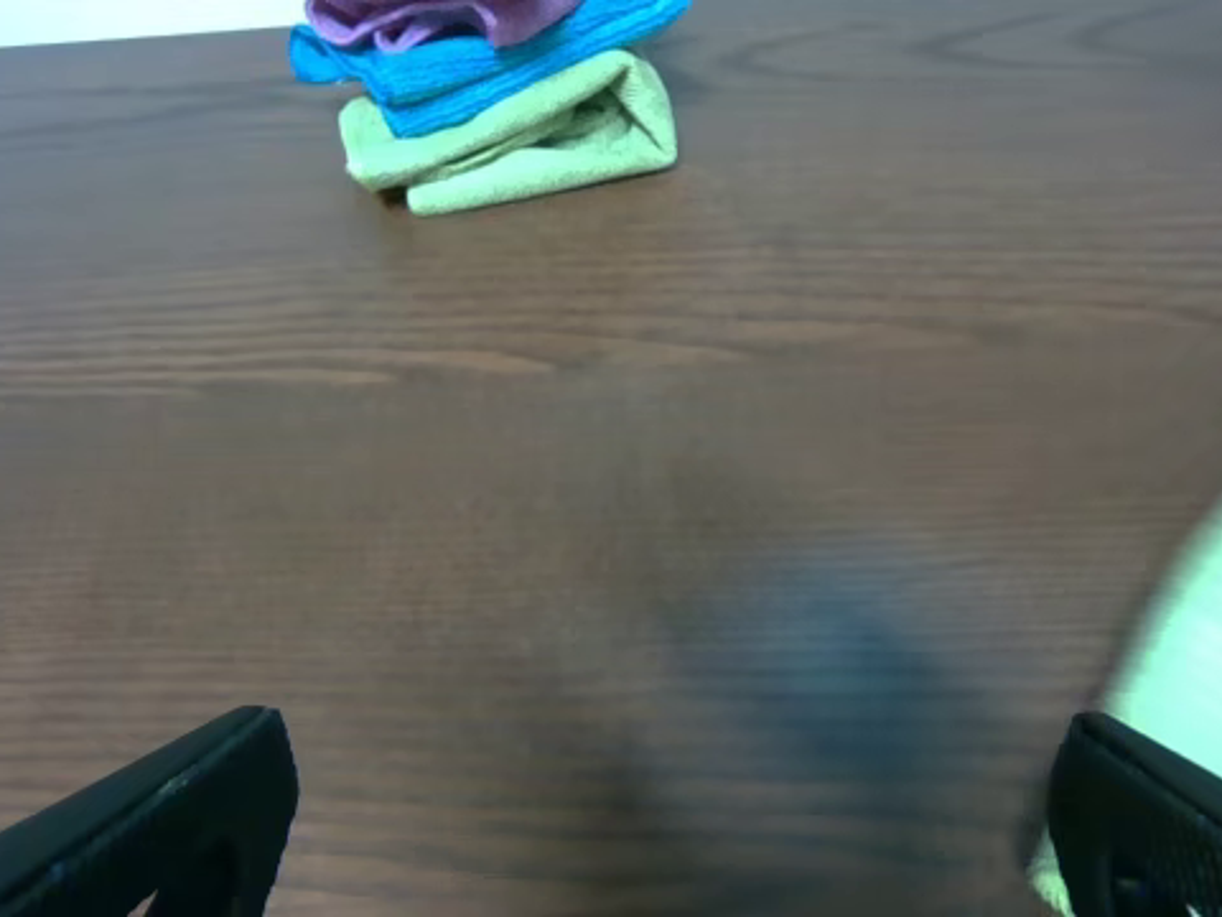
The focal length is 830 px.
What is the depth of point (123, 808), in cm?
6.8
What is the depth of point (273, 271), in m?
0.370
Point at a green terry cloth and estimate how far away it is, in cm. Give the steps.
Location: (581, 131)
Endpoints: (346, 166), (667, 106)
Size in pixels = sqrt((667 - 346)^2 + (166 - 106)^2) = 327 px
Real size: about 14.9 cm
Distance from the camera = focal length * real size / size in pixels = 830 * 14.9 / 327 = 37.8 cm
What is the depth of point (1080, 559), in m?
0.249
